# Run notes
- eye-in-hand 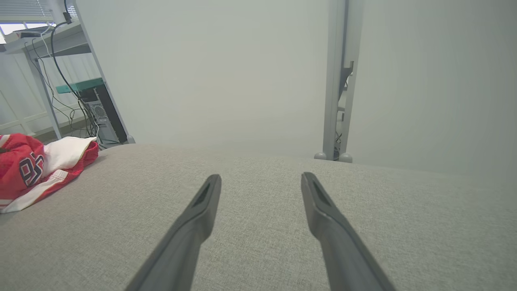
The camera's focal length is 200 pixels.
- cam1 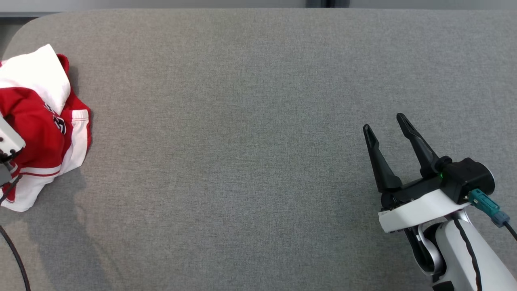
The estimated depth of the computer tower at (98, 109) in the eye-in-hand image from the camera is 116.5 cm.
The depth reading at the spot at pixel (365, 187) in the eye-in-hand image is 26.7 cm.
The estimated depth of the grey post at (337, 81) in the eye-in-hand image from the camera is 52.2 cm.
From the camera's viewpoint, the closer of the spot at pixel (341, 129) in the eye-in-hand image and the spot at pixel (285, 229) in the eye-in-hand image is the spot at pixel (285, 229) in the eye-in-hand image.
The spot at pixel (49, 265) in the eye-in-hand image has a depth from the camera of 20.1 cm.
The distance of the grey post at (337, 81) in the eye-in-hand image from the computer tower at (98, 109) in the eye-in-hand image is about 132.5 cm.
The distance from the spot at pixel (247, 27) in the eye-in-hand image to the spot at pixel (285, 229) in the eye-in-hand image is 52.5 cm.
